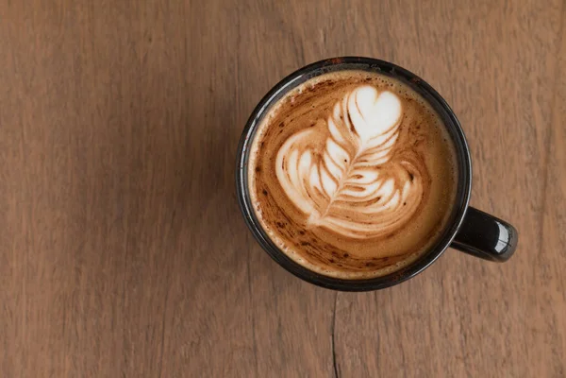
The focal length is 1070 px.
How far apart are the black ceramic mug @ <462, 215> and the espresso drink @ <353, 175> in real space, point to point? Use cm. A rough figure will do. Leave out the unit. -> 5
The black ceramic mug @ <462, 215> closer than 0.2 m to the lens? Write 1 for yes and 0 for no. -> 0
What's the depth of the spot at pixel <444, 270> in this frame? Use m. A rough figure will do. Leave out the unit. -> 0.47
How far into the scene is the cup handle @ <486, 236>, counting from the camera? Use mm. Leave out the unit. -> 416
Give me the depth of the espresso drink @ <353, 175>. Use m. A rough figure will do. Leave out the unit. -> 0.43
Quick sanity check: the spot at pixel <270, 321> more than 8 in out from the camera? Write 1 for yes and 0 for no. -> 1
